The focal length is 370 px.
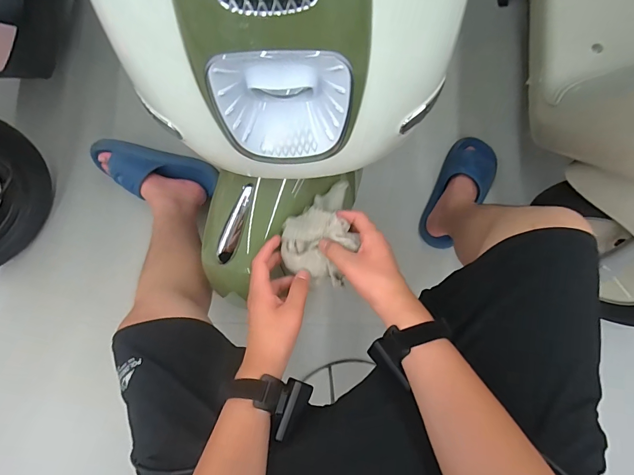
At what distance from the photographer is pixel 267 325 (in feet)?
1.473

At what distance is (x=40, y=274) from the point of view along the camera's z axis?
102.4 cm

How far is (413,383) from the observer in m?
0.393

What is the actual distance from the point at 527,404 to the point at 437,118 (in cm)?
81.0

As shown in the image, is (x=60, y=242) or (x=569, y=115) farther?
(x=60, y=242)

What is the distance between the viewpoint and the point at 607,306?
2.617ft

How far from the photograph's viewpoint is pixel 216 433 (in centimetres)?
39.8

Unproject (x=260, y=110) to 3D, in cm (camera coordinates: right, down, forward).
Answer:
(-5.7, -13.1, 38.6)

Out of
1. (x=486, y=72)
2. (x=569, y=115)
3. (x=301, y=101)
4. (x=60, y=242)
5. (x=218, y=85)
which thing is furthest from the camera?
(x=486, y=72)

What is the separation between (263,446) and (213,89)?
363 millimetres

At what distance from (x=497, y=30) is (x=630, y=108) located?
2.772 feet

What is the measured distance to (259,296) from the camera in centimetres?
46.4

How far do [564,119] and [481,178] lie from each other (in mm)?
269

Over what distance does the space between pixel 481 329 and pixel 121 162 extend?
0.875 metres

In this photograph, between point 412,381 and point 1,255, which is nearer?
point 412,381

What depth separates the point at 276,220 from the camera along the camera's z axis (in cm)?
56.7

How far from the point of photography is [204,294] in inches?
27.87

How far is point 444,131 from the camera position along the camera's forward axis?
1.007 m

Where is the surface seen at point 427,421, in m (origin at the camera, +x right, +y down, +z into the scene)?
(0.112, 0.187, 0.374)

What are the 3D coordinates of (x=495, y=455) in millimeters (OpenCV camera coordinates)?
(155, 188, 317)

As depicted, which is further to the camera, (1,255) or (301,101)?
(1,255)

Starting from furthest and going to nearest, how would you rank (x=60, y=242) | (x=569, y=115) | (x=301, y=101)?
(x=60, y=242), (x=569, y=115), (x=301, y=101)

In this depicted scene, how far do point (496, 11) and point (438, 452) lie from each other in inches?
51.82
